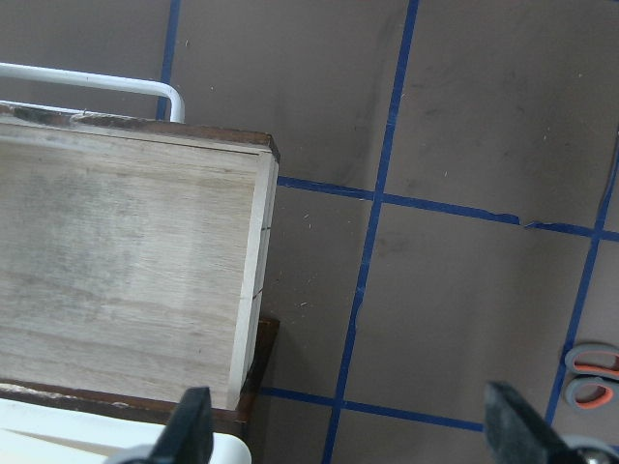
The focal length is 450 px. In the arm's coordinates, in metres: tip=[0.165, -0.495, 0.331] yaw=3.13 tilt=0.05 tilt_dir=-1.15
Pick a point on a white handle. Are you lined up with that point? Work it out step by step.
White handle: pixel (31, 72)
Going straight down, the gripper lands at: (332, 268)
Gap right in the picture ≈ -0.229 m
Gap up in the picture ≈ 0.174 m
Picture right, in the arm's axes = (cos(yaw), sin(yaw)) = (cos(3.13), sin(3.13)) = (-1.000, 0.012)
Picture up, in the arm's axes = (-sin(yaw), cos(yaw)) = (-0.012, -1.000)
Move = gap right × picture right + gap up × picture up = -0.229 × (-1.000, 0.012) + 0.174 × (-0.012, -1.000) = (0.227, -0.177) m
New position = tip + move = (0.165, -0.495) + (0.227, -0.177) = (0.392, -0.672) m
Length of the move = √(0.227² + (-0.177)²) = 0.288 m
Lined up (within 0.02 m)? 0.288 ≥ 0.02, so no
